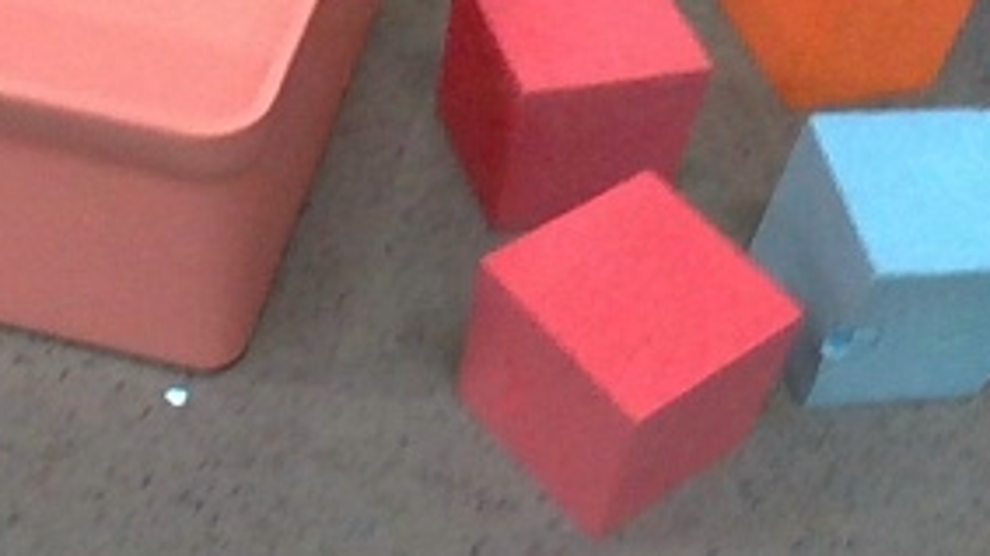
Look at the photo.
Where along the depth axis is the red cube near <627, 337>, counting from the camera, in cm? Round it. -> 34 cm
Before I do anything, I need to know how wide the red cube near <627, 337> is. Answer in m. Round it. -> 0.08 m
